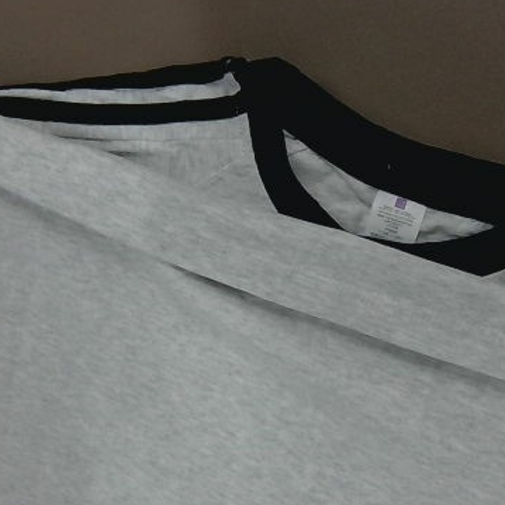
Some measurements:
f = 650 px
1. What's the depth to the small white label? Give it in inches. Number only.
12.7
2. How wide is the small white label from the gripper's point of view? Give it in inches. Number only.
1.0
